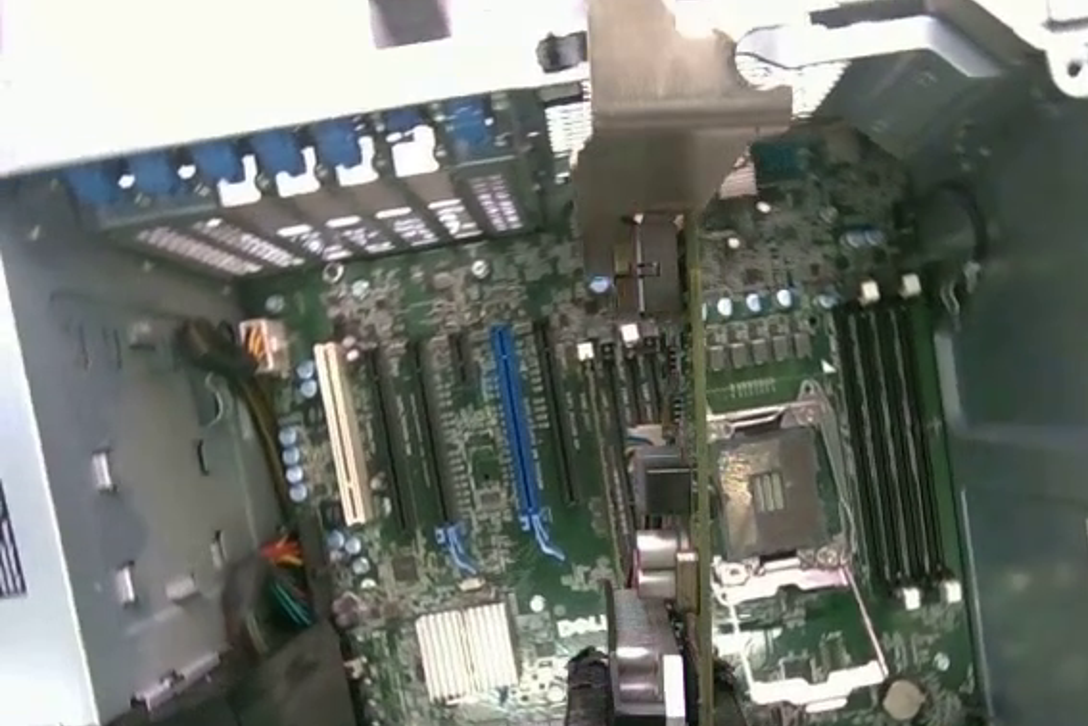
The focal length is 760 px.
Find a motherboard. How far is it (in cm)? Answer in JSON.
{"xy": [474, 406], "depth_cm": 36.6}
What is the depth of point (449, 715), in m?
0.374
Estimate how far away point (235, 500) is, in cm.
33.1
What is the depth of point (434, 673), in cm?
36.7
